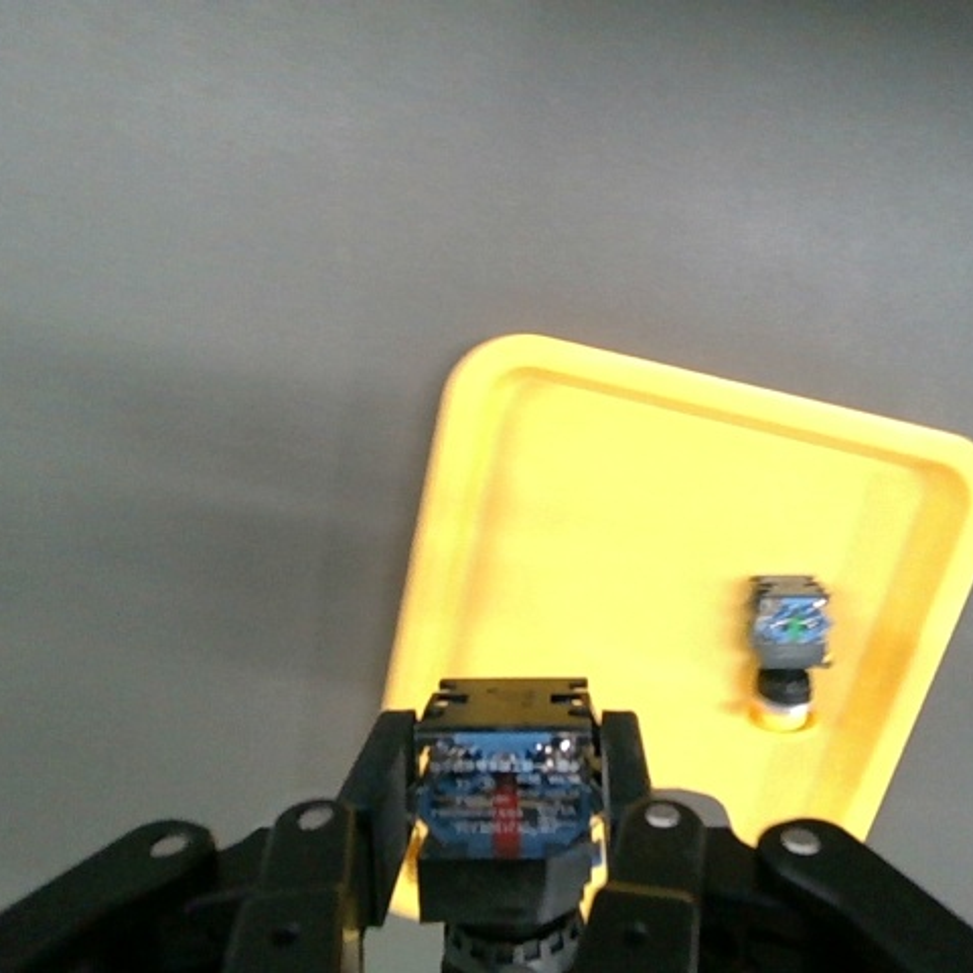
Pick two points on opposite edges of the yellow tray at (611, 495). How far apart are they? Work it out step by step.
True span ≈ 26.6 cm
Opposite edges: (417, 533), (940, 659)
Span in pixels = √((940 - 417)² + (659 - 533)²) = 538 px
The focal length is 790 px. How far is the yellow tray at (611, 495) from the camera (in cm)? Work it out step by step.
Depth = focal length · true span / span in pixels = 790 · 26.6 / 538 = 39.1 cm
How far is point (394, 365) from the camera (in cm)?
38.3
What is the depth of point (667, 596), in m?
0.413
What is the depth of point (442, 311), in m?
0.375
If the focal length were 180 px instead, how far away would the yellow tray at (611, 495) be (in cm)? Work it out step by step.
Depth = focal length · true span / span in pixels = 180 · 26.6 / 538 = 8.9 cm
